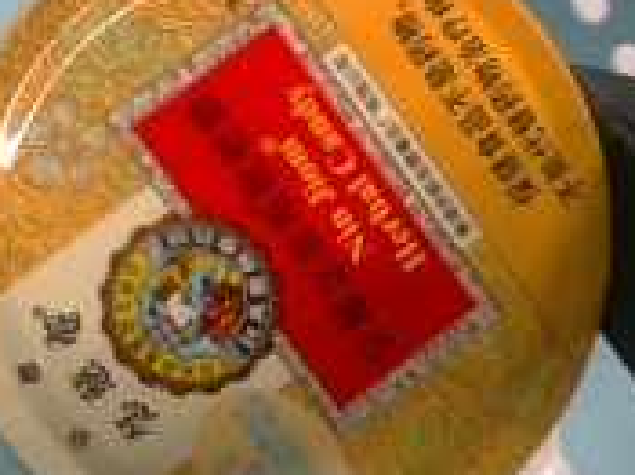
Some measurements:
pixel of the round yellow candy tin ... x=270, y=230
